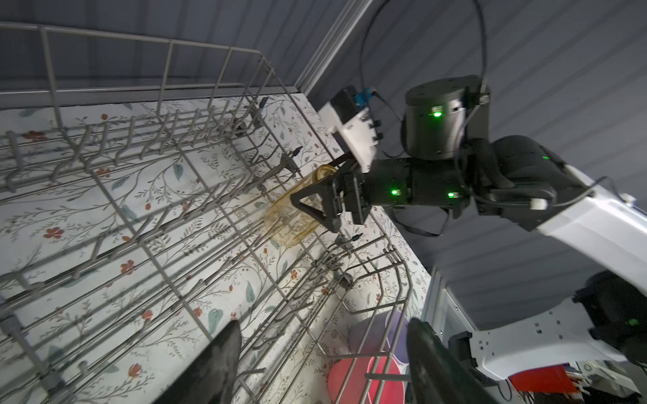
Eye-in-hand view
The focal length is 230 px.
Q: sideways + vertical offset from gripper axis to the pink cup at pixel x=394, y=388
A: Move 11.1 cm right and 31.5 cm down.
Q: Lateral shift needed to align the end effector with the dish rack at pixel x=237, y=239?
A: Estimate: 14.4 cm left.
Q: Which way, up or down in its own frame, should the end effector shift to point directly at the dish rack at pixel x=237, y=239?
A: Go down.
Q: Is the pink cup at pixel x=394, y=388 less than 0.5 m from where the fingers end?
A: Yes
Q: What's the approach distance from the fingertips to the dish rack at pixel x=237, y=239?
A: About 24.7 cm, forward only.
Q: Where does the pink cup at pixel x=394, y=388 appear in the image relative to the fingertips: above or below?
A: The pink cup at pixel x=394, y=388 appears below the fingertips in the image.
